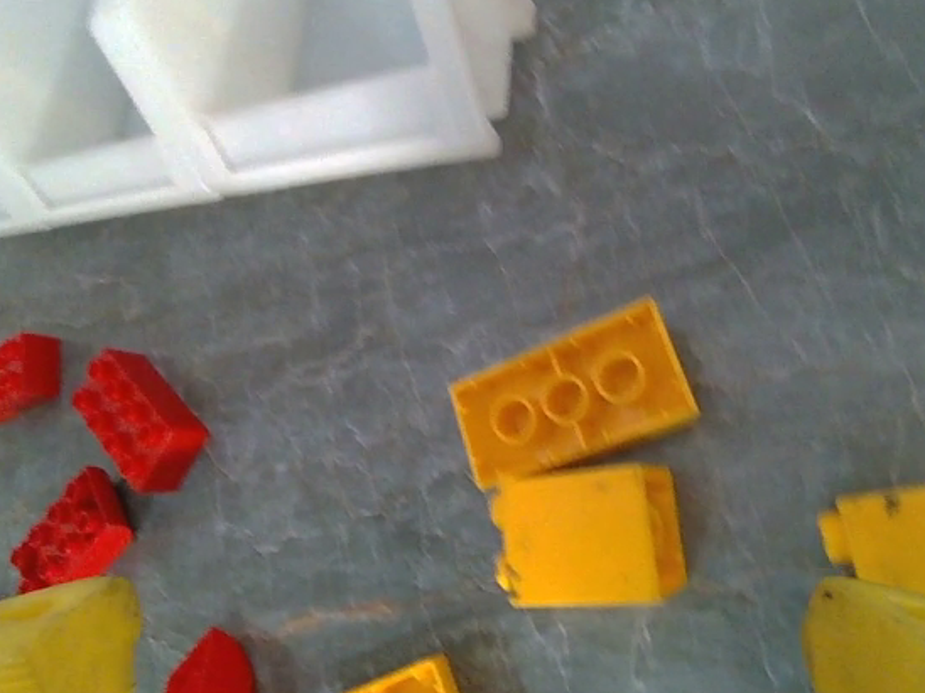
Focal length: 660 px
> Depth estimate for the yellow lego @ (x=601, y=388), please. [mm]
174
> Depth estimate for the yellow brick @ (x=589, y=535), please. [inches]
6.3
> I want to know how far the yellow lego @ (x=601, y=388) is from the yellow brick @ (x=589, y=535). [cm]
3.8
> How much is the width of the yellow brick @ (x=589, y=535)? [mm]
32
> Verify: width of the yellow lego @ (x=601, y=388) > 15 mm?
Yes.
